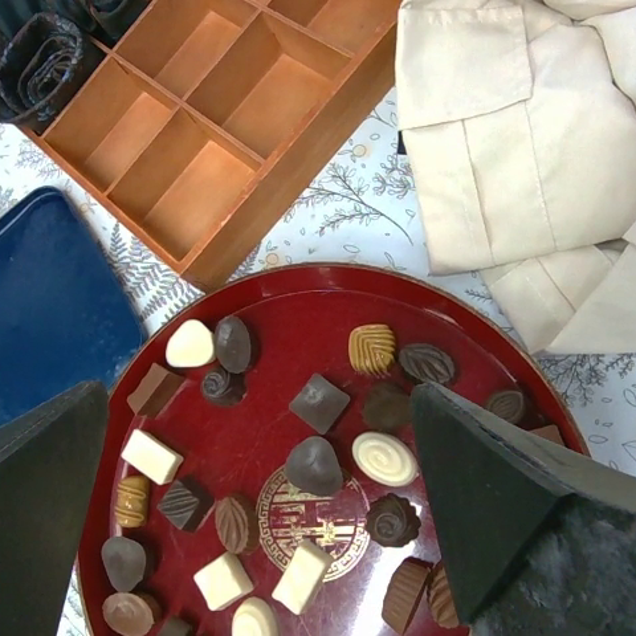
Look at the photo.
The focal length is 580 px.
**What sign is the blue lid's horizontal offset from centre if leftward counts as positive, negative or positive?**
positive

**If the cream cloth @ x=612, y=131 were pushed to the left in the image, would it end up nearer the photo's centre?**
yes

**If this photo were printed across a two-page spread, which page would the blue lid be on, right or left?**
left

